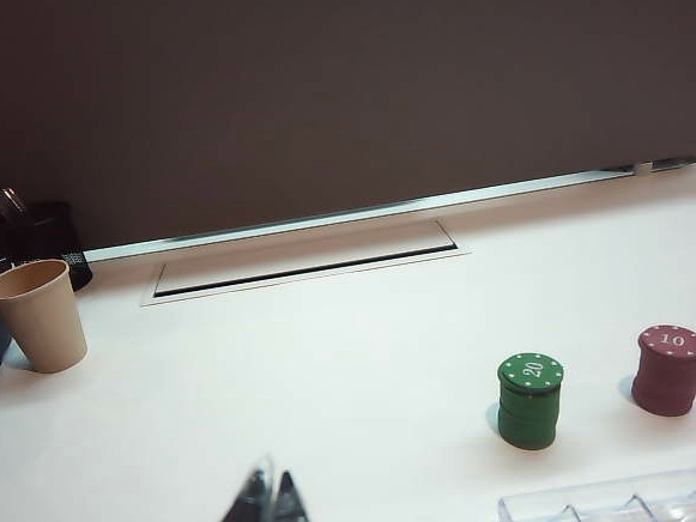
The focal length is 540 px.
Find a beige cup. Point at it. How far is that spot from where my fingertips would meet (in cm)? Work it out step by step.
Where the fingertips would meet: at (269, 493), depth ≈ 9.5 cm
Beige cup: at (31, 295), depth ≈ 48.6 cm
Forward = object depth − fingertip depth = 48.6 − 9.5 = 39.1 cm
Right of the fingertips ≈ -24.9 cm
Down from the fingertips ≈ -2.1 cm
Total distance = √(forward² + right² + down²) = √(39.1² + (-24.9)² + (-2.1)²) = 46.4 cm
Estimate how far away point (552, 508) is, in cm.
33.8
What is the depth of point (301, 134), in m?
0.695
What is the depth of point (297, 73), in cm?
65.7
